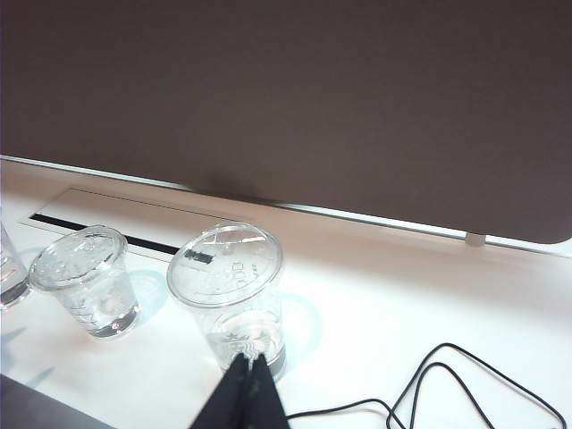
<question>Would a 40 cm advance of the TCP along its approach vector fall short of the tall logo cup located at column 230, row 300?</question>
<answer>nope</answer>
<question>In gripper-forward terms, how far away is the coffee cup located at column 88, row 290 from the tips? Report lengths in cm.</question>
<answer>24.3</answer>
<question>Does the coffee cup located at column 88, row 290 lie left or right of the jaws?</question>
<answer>left</answer>
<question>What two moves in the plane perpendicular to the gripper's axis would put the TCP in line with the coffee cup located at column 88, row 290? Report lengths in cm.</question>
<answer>left: 20.0, then down: 19.9</answer>
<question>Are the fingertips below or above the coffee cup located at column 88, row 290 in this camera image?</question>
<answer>below</answer>
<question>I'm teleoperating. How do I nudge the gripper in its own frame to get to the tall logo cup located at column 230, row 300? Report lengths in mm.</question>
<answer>left: 40, then down: 132, then forward: 161</answer>
